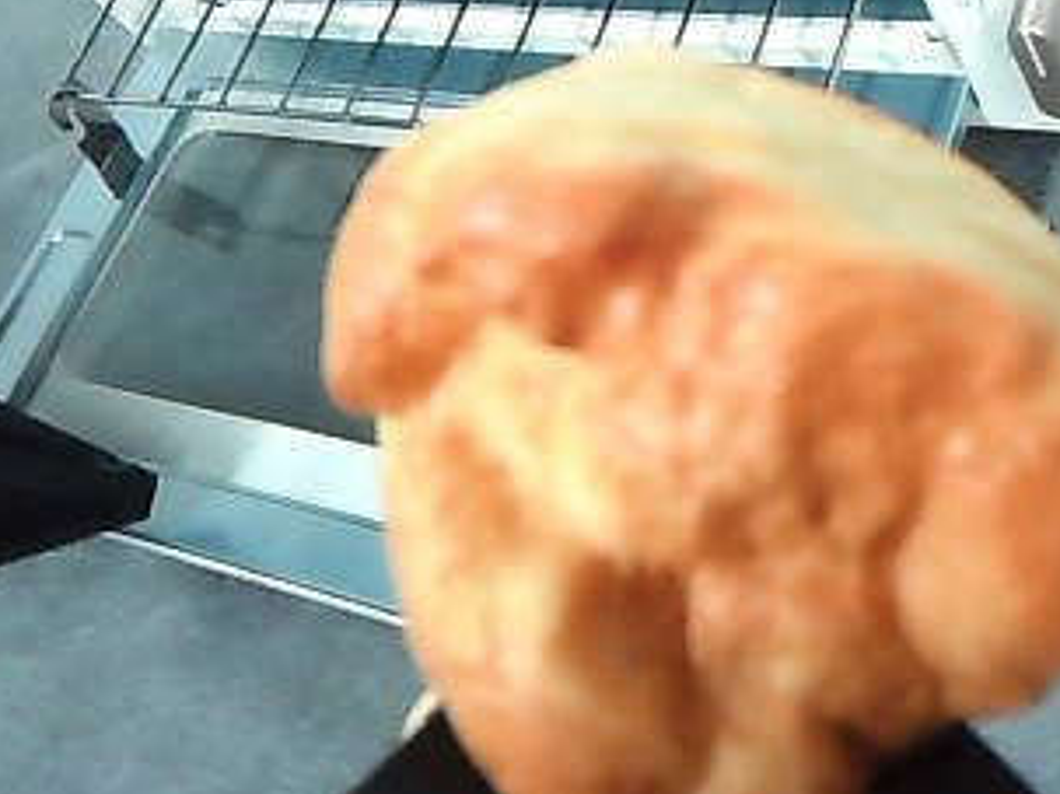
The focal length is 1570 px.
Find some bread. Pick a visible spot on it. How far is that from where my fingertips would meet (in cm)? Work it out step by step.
Where the fingertips would meet: at (695, 632), depth: about 12.3 cm
Bread: at (743, 501), depth: about 7.8 cm
Forward = object depth - fingertip depth = 7.8 - 12.3 = -4.5 cm
Right of the fingertips: about 0.2 cm
Down from the fingertips: about -1.7 cm
Straight-line distance = sqrt(forward^2 + right^2 + down^2) = sqrt((-4.5)^2 + 0.2^2 + (-1.7)^2) = 4.8 cm
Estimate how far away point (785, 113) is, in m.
0.099
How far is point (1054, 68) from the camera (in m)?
0.323
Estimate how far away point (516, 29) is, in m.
0.471
